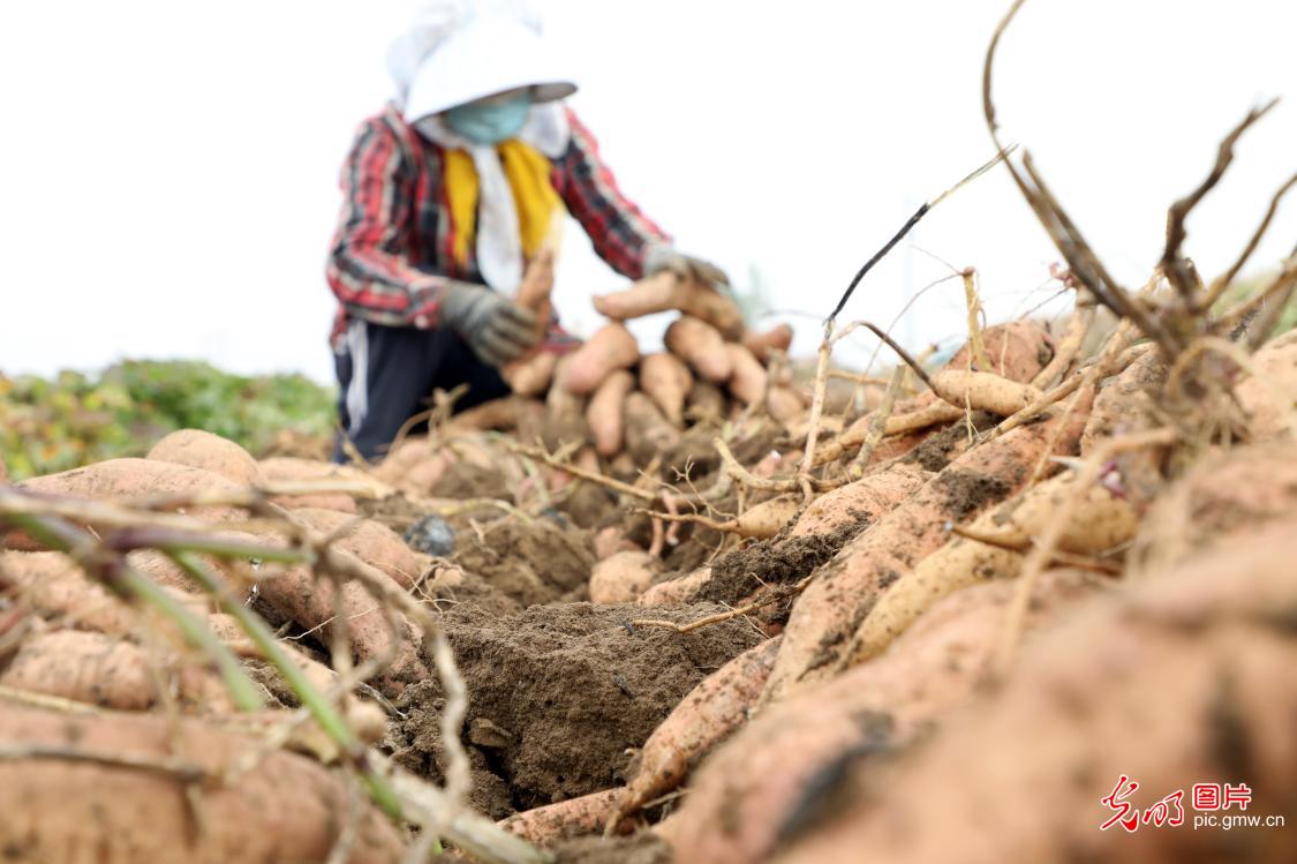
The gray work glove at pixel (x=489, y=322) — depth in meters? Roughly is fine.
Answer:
3.1
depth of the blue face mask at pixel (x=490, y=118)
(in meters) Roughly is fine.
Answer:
3.3
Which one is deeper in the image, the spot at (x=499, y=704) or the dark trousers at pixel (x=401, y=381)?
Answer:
dark trousers at pixel (x=401, y=381)
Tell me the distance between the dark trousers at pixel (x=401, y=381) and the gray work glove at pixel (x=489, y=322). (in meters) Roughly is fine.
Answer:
0.4
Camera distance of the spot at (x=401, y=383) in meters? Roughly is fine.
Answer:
3.4
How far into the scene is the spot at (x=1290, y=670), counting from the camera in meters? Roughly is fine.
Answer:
1.2
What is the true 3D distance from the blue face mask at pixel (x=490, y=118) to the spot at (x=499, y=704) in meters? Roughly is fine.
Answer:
1.9
